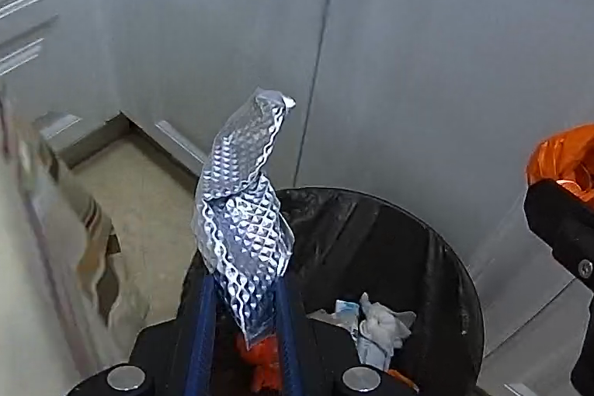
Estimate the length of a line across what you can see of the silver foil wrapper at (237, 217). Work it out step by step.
Real size ≈ 2.5 cm
Edges: (193, 217), (283, 217)
Size in pixels = 283 − 193 = 90 px
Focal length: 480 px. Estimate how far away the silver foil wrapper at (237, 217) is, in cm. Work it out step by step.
Distance from the camera = focal length × real size / size in pixels = 480 × 2.5 / 90 = 13.3 cm
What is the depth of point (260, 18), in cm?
50.1
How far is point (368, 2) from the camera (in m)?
0.398
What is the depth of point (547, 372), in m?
0.463
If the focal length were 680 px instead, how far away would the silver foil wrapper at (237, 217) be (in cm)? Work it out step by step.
Distance from the camera = focal length × real size / size in pixels = 680 × 2.5 / 90 = 18.9 cm
